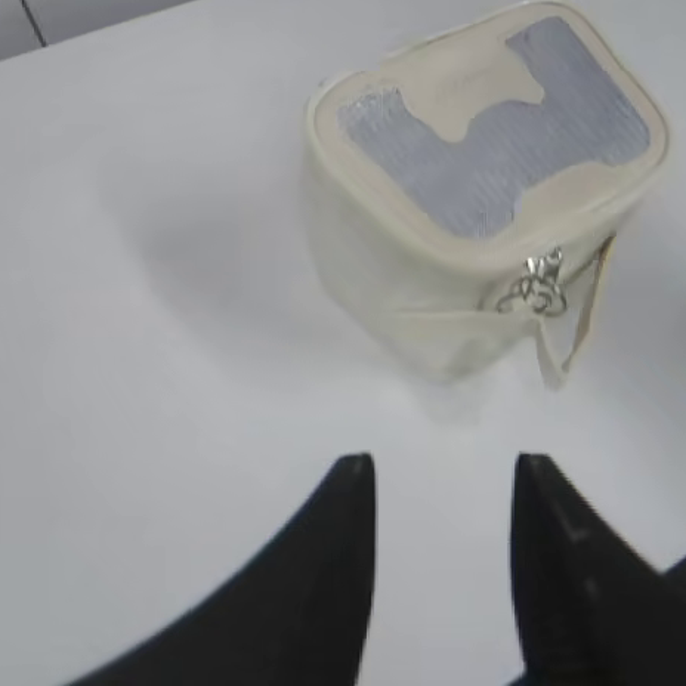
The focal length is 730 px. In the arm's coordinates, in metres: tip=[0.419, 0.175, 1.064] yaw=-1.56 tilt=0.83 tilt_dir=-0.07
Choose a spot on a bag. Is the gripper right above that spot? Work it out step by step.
Bag: pixel (459, 198)
Going straight down, the gripper lands at: (382, 618)
Error right in the picture ≈ 0.026 m
Error up in the picture ≈ 0.179 m
Picture right, in the arm's axes = (cos(yaw), sin(yaw)) = (cos(-1.56), sin(-1.56)) = (0.011, -1.000)
Picture up, in the arm's axes = (-sin(yaw), cos(yaw)) = (1.000, 0.011)
Move = error right × picture right + error up × picture up = 0.026 × (0.011, -1.000) + 0.179 × (1.000, 0.011) = (0.179, -0.024) m
New position = tip + move = (0.419, 0.175) + (0.179, -0.024) = (0.598, 0.151) m
Length of the move = √(0.179² + (-0.024)²) = 0.181 m
Lined up (within 0.02 m)? 0.181 ≥ 0.02, so no
